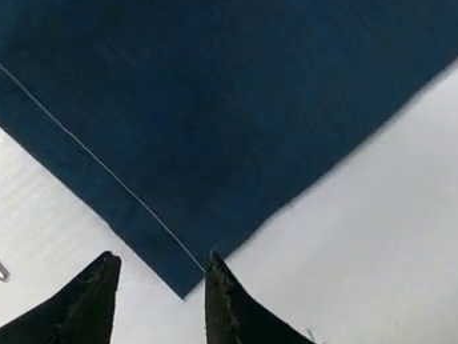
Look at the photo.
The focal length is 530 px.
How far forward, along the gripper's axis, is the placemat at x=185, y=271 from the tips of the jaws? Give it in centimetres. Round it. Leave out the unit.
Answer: 6
